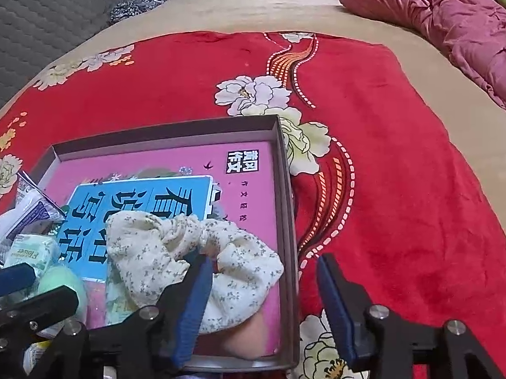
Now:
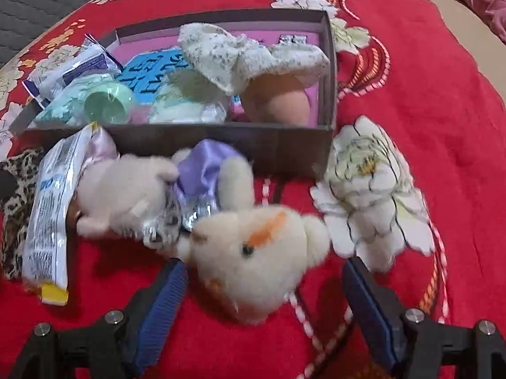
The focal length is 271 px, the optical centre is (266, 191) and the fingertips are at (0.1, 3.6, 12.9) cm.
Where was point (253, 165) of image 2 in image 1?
[223, 377]
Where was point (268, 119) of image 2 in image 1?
[226, 354]
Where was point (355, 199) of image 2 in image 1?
out of view
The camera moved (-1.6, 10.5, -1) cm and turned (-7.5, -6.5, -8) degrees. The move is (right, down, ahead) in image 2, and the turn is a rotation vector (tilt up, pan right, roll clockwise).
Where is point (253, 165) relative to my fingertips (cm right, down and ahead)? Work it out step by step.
Same point in image 1: (223, 377)
Lens distortion: too large to triangulate
Depth by eye ≈ 15.8 cm
Right of the camera = (x - centre x) × depth / focal length = (253 - 266) × 15.8 / 271 = -0.8 cm
Down from the camera = (y - centre y) × depth / focal length = (165 - 191) × 15.8 / 271 = -1.5 cm
From the fingertips = (right, down, depth) - fingertips = (-0.8, -1.5, 15.8) - (0.1, 3.6, 12.9) = (-0.9, -5.1, 2.9) cm
Between the fingers? no
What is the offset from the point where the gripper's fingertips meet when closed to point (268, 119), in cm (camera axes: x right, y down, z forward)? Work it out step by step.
Same point in image 1: (226, 354)
Lens distortion: too large to triangulate
Depth by eye ≈ 15.1 cm
Right of the camera = (x - centre x) × depth / focal length = (268 - 266) × 15.1 / 271 = 0.1 cm
Down from the camera = (y - centre y) × depth / focal length = (119 - 191) × 15.1 / 271 = -4.0 cm
From the fingertips = (right, down, depth) - fingertips = (0.1, -4.0, 15.1) - (0.1, 3.6, 12.9) = (0.0, -7.6, 2.2) cm
Between the fingers? no
